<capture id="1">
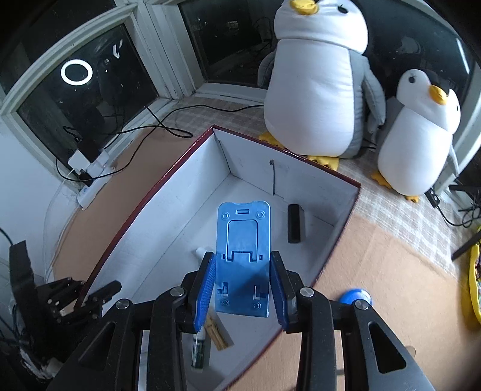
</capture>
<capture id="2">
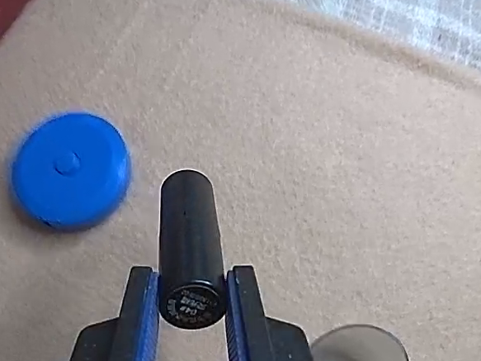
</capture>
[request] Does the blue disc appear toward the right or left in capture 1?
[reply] right
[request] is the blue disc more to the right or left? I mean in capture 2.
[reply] left
